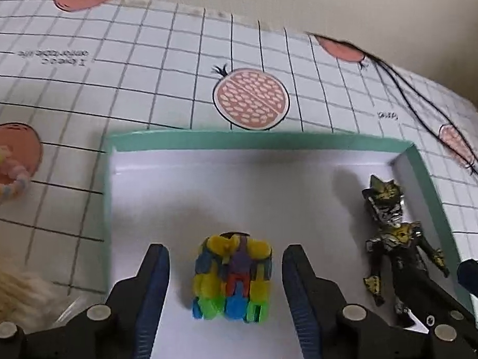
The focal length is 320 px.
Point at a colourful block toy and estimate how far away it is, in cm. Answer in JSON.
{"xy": [233, 280], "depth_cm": 13.3}
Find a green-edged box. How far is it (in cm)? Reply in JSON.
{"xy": [261, 141], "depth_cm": 20.0}
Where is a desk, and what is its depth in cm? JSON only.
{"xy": [147, 65], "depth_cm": 24.7}
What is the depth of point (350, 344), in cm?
6.8
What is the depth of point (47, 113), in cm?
20.1
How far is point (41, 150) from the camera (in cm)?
18.6
